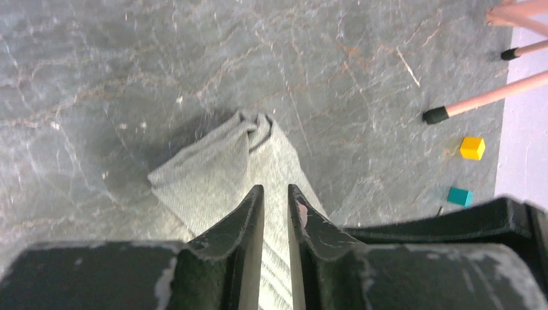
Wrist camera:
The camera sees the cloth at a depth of 19.4 cm.
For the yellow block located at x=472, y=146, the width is 3.4 cm.
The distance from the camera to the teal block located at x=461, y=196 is 43.2 cm.
